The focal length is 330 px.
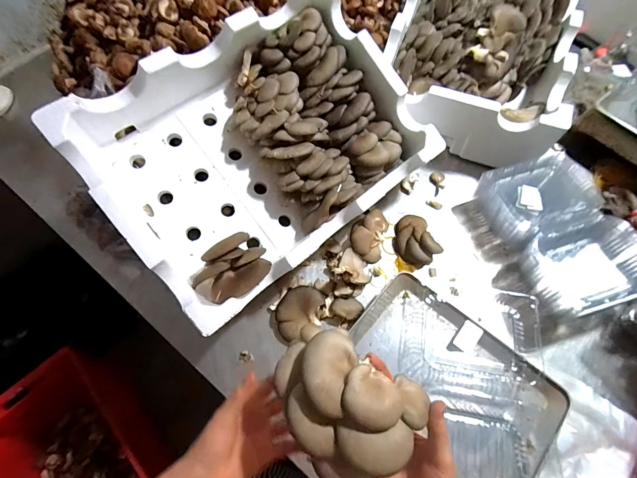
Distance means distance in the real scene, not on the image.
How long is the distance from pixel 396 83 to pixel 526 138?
0.30 metres

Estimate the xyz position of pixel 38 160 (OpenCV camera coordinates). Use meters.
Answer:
(-0.697, -0.195, 0.821)

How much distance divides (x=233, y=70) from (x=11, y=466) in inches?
53.71

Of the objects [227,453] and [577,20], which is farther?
[577,20]

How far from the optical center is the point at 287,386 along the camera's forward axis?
34.2 cm

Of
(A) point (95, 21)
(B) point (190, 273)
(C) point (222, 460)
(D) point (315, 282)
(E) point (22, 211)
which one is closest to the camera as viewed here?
(C) point (222, 460)

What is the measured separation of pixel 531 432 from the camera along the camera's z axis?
0.49 m

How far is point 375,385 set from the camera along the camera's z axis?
12.46 inches

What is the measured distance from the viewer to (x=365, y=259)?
2.314 ft

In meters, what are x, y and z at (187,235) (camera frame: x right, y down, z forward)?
(-0.262, -0.007, 0.660)

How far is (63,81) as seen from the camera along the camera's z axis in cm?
88.9

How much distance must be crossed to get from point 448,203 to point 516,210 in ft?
0.45

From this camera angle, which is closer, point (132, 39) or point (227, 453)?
point (227, 453)

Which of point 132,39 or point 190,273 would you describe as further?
point 132,39

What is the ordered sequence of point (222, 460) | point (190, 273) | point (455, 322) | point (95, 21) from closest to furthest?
point (222, 460) → point (455, 322) → point (190, 273) → point (95, 21)

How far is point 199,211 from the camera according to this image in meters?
0.67

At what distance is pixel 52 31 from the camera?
0.95 meters

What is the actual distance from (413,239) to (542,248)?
0.23 m

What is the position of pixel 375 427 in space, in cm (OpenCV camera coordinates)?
(5.1, 16.9, 29.5)

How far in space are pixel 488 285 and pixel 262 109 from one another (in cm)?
59.4

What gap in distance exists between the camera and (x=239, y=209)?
683 mm

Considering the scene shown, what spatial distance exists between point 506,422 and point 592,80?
0.93 m

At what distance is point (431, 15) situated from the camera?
0.86 m
